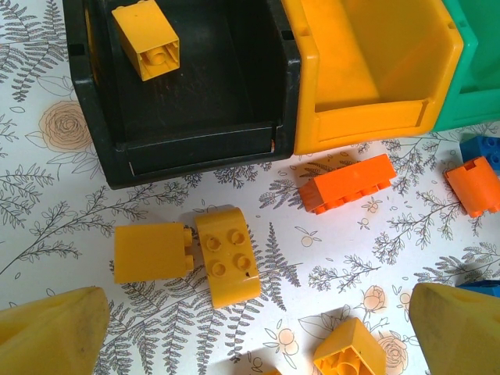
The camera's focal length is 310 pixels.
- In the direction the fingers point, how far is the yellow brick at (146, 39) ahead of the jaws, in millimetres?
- 160 mm
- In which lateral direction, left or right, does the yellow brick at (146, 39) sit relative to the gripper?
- left
